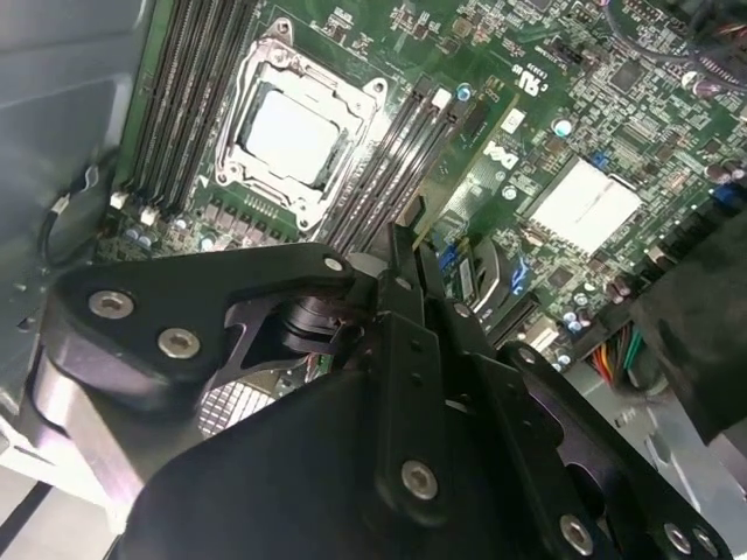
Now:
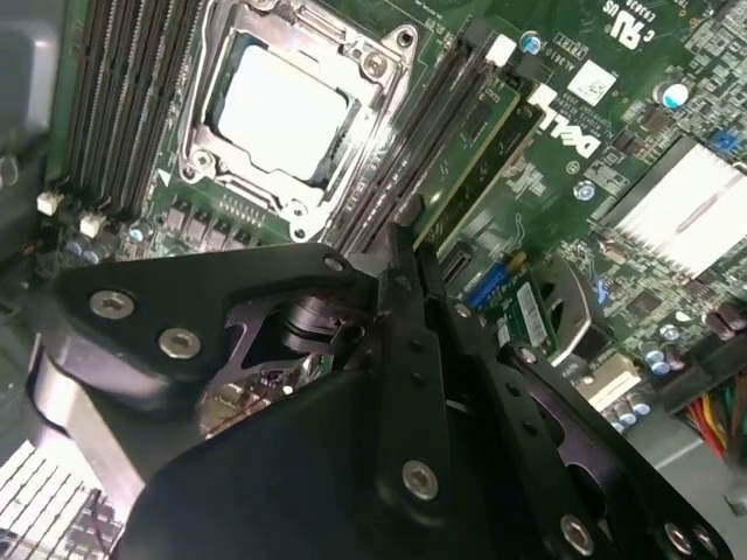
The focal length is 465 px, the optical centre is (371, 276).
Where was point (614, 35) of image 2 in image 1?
[521, 86]
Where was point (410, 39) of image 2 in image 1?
[382, 87]
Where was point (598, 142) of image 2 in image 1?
[516, 158]
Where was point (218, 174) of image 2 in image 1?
[244, 179]
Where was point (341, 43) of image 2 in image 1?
[334, 90]
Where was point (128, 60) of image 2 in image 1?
[183, 98]
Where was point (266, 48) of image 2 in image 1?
[282, 92]
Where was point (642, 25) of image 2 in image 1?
[539, 80]
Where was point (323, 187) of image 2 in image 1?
[322, 189]
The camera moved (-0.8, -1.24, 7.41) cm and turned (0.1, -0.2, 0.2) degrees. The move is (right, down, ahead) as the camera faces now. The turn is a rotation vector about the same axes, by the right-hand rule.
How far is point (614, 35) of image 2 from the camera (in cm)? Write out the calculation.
In image 1: (521, 86)
Lens distortion: small
Corrected for the turn = (521, 86) rotated by (-0.1, 0.2, -0.2) degrees = (522, 86)
Disparity in x = 522 - 614 = -92 px
Pixels from centre = 522 - 371 = 151 px
Depth = (focal length * move right - pixels from centre * move ahead) / disparity = (465 * (-0.8) - 151 * 7.41) / (-92) = (-372 - 1118.91) / (-92) = -1490.91 / (-92) = 16.2 cm
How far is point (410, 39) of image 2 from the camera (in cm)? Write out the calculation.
In image 1: (382, 87)
Lens distortion: small
Corrected for the turn = (382, 87) rotated by (-0.1, 0.2, -0.2) degrees = (383, 88)
Disparity in y = 88 - 39 = 49 px
Pixels from centre = 88 - 276 = -188 px
Depth = (focal length * move down - pixels from centre * move ahead) / disparity = (465 * (-1.24) - (-188) * 7.41) / 49 = (-576.6 - (-1393.08)) / 49 = 816.48 / 49 = 16.7 cm
